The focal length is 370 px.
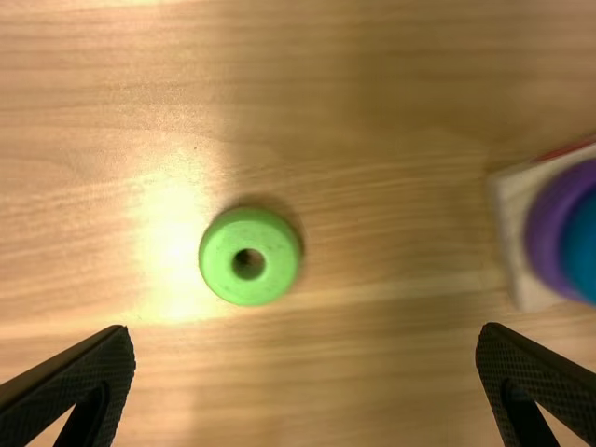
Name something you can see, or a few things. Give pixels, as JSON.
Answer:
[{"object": "light green ring", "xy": [249, 256]}]

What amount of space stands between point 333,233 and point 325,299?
0.041 m

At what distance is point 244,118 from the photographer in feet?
0.605

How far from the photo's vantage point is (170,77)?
176mm

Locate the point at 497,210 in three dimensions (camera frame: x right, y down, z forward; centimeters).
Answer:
(10.7, -0.7, 19.4)

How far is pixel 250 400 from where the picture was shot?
23.5cm

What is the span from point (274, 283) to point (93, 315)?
0.110 meters

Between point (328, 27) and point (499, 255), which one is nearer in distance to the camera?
point (328, 27)

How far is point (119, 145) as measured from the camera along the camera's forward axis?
184 millimetres

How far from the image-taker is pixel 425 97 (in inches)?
7.39

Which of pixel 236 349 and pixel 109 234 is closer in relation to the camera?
pixel 109 234

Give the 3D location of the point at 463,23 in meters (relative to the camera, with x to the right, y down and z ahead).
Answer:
(0.082, -0.099, 0.178)

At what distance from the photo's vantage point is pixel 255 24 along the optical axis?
17.2 centimetres

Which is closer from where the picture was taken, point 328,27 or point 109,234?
point 328,27

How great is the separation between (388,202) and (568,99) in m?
0.111

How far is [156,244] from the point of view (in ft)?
0.657

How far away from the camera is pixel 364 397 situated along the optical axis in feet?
0.790

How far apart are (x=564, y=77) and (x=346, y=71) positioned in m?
0.118
